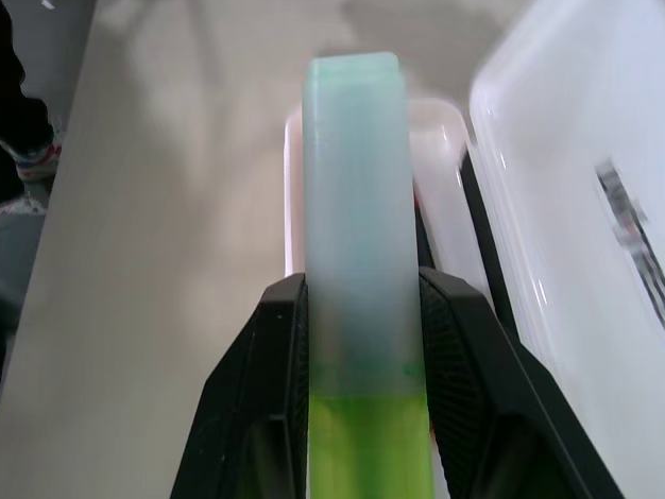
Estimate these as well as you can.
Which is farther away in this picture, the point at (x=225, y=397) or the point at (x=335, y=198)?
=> point at (x=335, y=198)
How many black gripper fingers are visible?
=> Two.
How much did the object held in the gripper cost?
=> Can't tell from the photo.
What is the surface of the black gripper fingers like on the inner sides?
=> Finely ridged.
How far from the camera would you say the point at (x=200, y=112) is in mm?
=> 248
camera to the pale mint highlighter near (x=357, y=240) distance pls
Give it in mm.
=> 91
